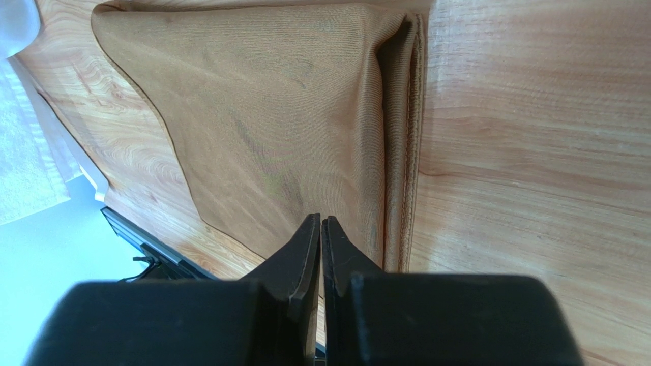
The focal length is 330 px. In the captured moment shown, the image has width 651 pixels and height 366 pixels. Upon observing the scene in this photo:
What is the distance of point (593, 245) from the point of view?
0.412ft

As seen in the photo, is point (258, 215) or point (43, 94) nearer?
point (258, 215)

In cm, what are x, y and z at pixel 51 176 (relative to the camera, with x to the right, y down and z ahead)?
(-40.7, -0.9, 48.8)

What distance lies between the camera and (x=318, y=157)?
199mm

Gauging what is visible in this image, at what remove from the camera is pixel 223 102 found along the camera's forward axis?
0.750 ft

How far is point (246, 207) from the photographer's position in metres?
0.297

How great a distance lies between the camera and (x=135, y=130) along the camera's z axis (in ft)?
1.212

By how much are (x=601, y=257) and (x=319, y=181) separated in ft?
0.466

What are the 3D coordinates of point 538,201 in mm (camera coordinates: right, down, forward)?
(87, 8, 130)

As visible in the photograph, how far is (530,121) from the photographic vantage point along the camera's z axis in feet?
0.384

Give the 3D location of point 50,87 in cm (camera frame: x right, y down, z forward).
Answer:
(-41.6, -14.6, 49.9)

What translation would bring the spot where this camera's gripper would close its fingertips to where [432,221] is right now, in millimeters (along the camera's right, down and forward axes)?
(58, 4, 21)

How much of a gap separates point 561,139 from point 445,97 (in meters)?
0.043

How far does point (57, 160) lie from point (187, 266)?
0.258 m

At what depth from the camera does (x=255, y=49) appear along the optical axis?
0.179m

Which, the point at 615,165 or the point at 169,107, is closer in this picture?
the point at 615,165

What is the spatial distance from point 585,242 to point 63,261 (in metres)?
0.932

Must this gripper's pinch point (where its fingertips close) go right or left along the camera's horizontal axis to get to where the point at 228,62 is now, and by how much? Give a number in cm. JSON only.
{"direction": "left", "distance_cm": 5.6}

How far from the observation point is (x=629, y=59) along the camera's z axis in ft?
0.305

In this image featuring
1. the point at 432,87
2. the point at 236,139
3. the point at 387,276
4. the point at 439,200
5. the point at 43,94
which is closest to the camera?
the point at 387,276

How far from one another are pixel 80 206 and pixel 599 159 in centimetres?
92.0

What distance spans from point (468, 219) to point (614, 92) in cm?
7.5

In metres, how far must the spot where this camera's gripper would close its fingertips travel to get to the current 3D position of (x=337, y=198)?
0.059

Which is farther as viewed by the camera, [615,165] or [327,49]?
[327,49]

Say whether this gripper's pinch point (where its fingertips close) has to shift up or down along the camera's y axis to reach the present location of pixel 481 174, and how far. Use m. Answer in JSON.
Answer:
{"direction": "up", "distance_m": 0.020}

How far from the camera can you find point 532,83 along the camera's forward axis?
0.362 feet

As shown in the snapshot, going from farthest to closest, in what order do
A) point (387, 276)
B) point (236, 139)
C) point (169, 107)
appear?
point (169, 107) → point (236, 139) → point (387, 276)
